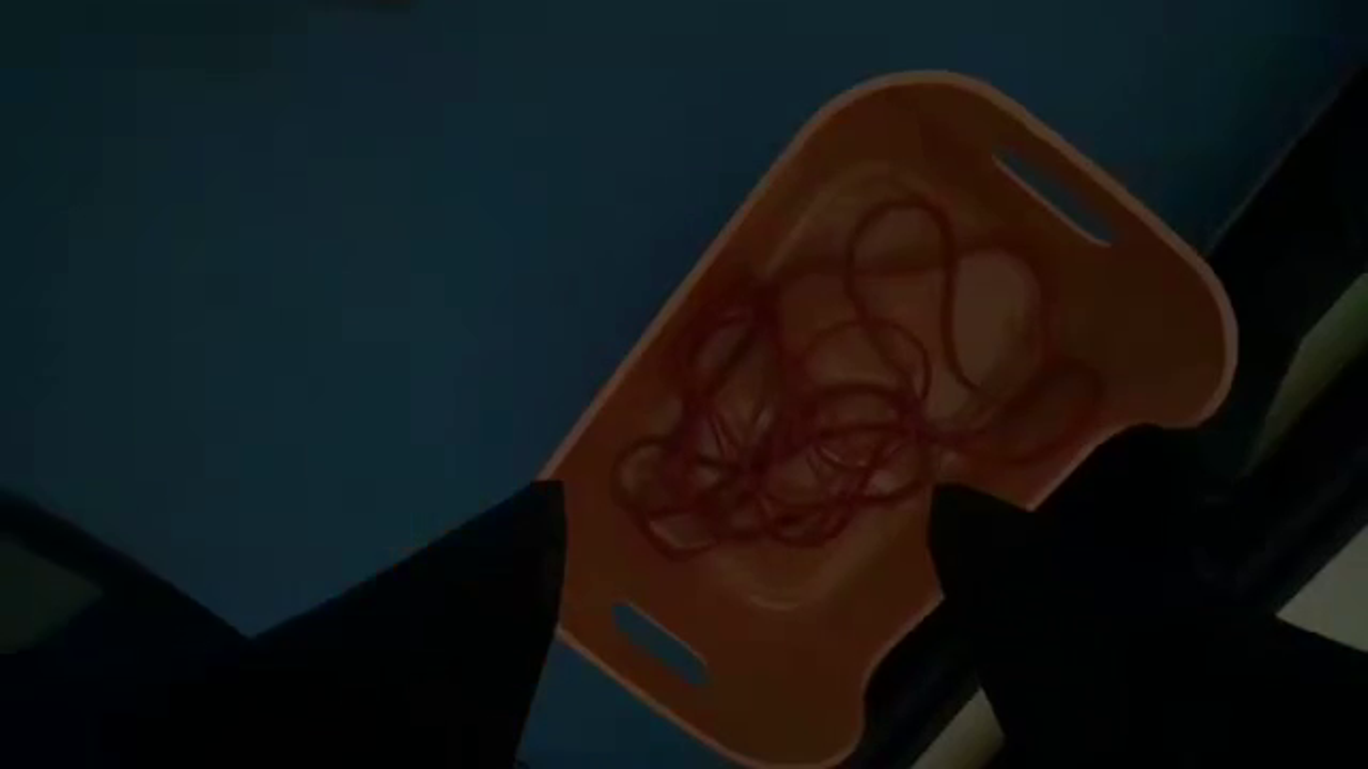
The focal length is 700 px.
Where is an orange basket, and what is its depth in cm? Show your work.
Pixel: (1157, 289)
Edge pixels: (647, 702), (1095, 165)
Apparent size = √((1095 − 647)² + (702 − 165)²) = 699 px
Physical size ≈ 15.3 cm
Depth = focal length × physical size / apparent size = 700 × 15.3 / 699 = 15.3 cm
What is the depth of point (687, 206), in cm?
19.9
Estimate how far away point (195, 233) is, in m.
0.213
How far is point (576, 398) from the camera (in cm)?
21.7
